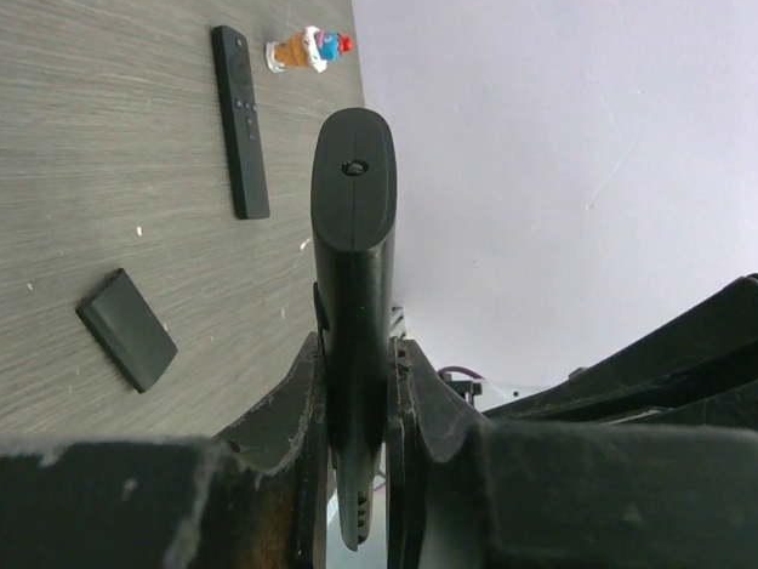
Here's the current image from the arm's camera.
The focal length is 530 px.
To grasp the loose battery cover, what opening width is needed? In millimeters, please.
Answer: A gripper closing on the loose battery cover needs an opening of about 36 mm.
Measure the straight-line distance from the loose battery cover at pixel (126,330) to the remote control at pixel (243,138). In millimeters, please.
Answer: Measured point to point, the loose battery cover and the remote control are 191 mm apart.
